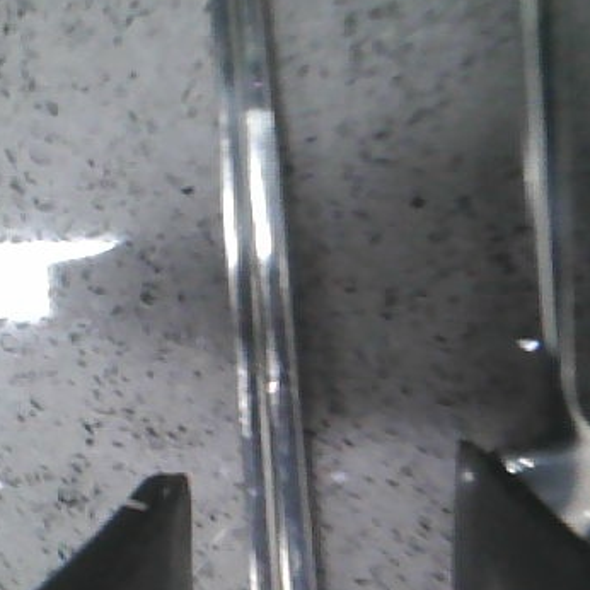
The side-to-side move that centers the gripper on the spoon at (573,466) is 0.051 metres right.
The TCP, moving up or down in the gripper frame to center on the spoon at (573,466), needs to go 0.022 metres down.
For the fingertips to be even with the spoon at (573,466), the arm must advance 0.054 metres.
